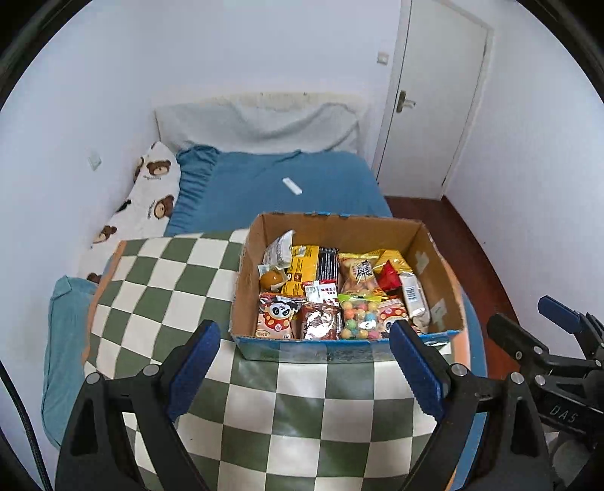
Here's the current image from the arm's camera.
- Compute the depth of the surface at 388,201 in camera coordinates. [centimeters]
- Around 194.8 centimeters
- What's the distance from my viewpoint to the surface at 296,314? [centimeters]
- Around 35.4 centimeters
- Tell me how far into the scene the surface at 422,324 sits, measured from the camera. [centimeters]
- Around 34.6 centimeters
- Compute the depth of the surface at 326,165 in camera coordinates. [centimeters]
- Around 138.3 centimeters
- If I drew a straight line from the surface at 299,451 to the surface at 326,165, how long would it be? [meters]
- Around 1.426 meters
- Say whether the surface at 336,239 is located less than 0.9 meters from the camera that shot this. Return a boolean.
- True
